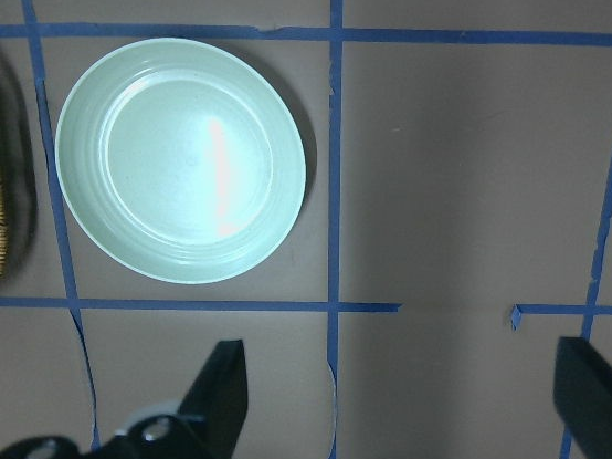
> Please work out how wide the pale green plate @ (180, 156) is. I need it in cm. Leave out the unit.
19.8
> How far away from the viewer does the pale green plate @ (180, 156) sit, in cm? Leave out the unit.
43.0
